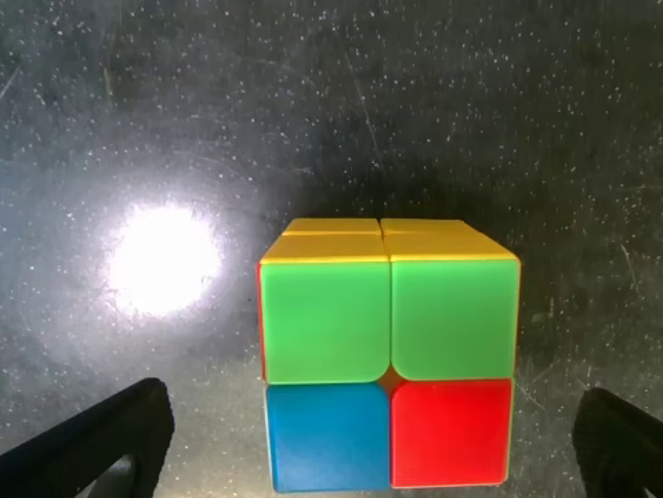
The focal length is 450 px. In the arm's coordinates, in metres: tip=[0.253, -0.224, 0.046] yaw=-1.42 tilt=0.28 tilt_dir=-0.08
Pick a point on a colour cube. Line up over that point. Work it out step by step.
Colour cube: pixel (387, 374)
Spot straight below the gripper: (374, 392)
Error right in the picture ≈ 0.001 m
Error up in the picture ≈ 0.009 m
Picture right, in the arm's axes = (cos(yaw), sin(yaw)) = (cos(-1.42), sin(-1.42)) = (0.150, -0.989)
Picture up, in the arm's axes = (-sin(yaw), cos(yaw)) = (0.989, 0.150)
Move = error right × picture right + error up × picture up = 0.001 × (0.150, -0.989) + 0.009 × (0.989, 0.150) = (0.009, 0.000) m
New position = tip + move = (0.253, -0.224) + (0.009, 0.000) = (0.262, -0.224) m
Length of the move = √(0.009² + 0.000²) = 0.009 m
Lined up already (within 0.02 m)? 0.009 < 0.02, so yes
